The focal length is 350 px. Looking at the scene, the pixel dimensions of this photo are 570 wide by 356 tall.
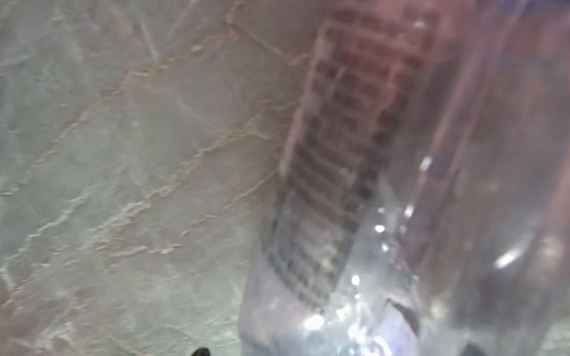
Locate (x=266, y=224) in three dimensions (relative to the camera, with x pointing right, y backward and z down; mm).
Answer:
(-5, -111, 14)

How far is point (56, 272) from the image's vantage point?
147 millimetres

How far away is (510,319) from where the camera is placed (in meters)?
0.094

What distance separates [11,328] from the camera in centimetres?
16.5

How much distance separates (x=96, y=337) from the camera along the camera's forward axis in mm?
151

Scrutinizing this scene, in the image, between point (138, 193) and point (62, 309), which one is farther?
point (62, 309)

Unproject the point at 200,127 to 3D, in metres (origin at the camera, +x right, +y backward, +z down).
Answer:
(-0.024, -0.109, -0.014)

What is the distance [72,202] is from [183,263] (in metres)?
0.044

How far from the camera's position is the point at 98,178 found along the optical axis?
127 millimetres

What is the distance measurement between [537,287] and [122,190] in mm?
132

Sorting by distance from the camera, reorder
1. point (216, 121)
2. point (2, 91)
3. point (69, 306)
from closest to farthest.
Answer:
point (216, 121), point (2, 91), point (69, 306)

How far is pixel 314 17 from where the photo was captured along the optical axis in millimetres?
89

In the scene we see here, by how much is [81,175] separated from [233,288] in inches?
2.48

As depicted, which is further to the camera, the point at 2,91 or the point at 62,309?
the point at 62,309

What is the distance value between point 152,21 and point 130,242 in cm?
7.0

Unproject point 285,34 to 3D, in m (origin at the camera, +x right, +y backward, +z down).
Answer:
(0.001, -0.093, -0.036)

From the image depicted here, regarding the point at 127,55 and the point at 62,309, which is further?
the point at 62,309

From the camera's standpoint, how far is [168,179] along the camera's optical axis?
0.118 m

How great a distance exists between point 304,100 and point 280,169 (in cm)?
2.1

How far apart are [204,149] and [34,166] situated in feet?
0.218

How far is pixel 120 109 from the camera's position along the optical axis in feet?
0.382

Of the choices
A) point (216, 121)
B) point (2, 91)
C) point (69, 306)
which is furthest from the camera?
point (69, 306)

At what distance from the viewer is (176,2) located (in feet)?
0.331
